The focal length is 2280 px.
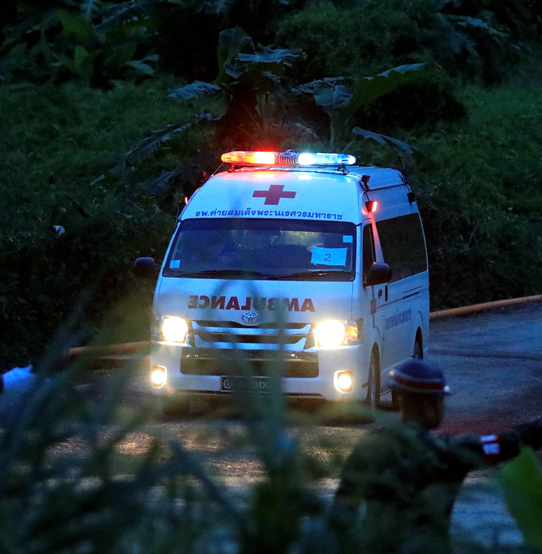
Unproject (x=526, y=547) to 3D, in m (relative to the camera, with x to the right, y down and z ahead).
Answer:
(0.47, 0.50, 4.21)

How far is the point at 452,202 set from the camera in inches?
1550

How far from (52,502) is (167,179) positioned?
29.2 metres

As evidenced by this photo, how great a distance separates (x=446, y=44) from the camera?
63.5 meters

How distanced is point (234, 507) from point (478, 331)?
29252 millimetres

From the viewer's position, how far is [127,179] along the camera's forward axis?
35.1m

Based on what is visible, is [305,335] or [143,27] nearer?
[305,335]

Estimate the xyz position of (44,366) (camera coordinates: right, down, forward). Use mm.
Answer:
(-459, 181, 4632)

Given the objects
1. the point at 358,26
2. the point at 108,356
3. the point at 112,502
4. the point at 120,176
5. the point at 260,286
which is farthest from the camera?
the point at 358,26

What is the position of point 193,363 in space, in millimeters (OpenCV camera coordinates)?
(-670, 752, 19765)

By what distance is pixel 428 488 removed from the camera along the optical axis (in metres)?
4.75

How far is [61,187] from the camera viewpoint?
35.7 m

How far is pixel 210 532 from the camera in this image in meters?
4.16

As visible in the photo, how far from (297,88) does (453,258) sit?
4510 mm

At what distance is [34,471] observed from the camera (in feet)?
14.4

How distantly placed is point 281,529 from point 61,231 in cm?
2453

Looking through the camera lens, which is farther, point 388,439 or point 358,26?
point 358,26

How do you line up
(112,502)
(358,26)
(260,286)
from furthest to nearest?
(358,26), (260,286), (112,502)

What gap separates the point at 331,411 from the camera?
5410 mm

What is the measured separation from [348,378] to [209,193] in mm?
2828

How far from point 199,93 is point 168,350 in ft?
43.2

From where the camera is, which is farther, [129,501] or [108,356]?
[108,356]

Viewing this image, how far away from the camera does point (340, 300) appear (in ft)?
64.7
